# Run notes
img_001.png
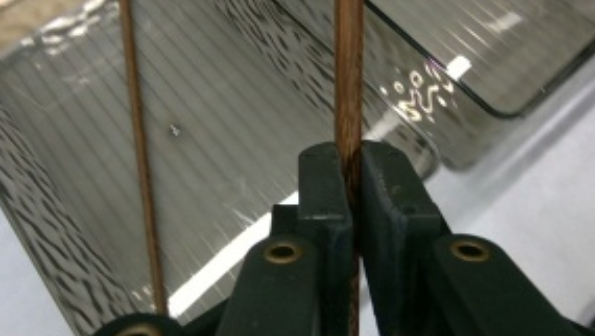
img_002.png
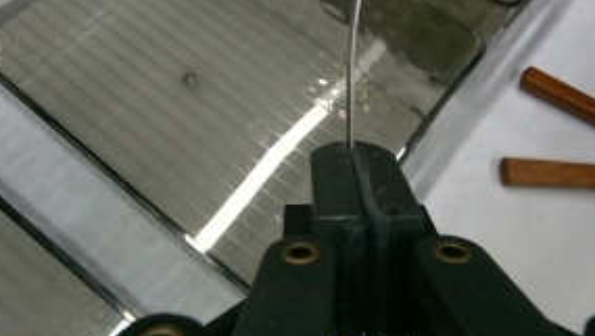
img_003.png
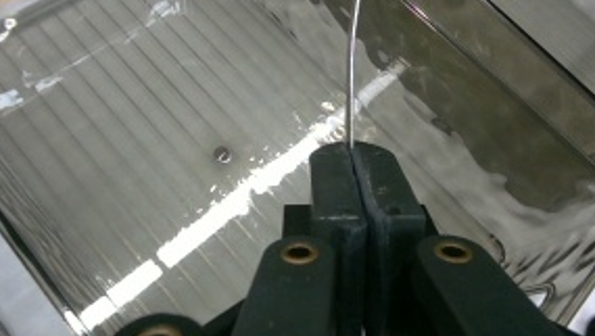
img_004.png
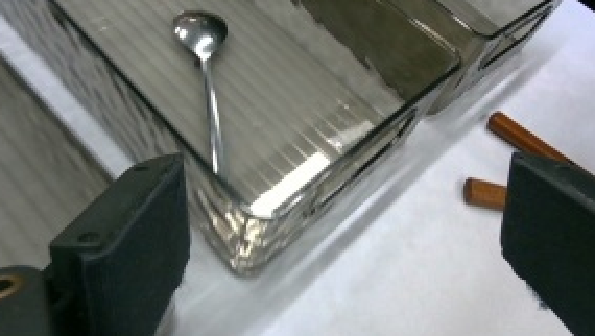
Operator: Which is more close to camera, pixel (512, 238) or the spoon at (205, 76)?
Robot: Pixel (512, 238).
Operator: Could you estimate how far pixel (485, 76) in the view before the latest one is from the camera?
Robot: Approximately 6.5 inches.
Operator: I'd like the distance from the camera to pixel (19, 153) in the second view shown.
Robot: Approximately 9.8 inches.
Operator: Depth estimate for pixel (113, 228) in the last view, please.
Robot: Approximately 2.8 inches.
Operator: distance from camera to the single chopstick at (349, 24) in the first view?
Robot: Approximately 3.4 inches.
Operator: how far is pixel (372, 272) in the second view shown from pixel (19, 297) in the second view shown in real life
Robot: Approximately 8.2 inches.
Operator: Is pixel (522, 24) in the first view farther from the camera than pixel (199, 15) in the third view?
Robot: Yes.
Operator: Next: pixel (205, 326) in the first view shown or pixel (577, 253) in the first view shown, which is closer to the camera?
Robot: Pixel (205, 326) in the first view shown.
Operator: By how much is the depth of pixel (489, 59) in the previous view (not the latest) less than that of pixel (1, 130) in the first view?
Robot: 2.7 inches.
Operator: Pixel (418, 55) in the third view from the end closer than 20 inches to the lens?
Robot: Yes.
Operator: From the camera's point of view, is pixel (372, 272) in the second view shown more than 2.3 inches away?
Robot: Yes.
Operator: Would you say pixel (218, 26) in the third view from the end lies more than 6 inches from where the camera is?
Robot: Yes.
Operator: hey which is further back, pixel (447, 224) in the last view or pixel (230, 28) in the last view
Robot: Pixel (230, 28) in the last view.
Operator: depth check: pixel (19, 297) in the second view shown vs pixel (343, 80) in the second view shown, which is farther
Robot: Pixel (343, 80) in the second view shown.
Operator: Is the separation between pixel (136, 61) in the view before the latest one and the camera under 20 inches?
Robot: Yes.
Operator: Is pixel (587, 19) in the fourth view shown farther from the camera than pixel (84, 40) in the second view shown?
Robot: Yes.
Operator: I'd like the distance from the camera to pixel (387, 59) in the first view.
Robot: Approximately 9.3 inches.
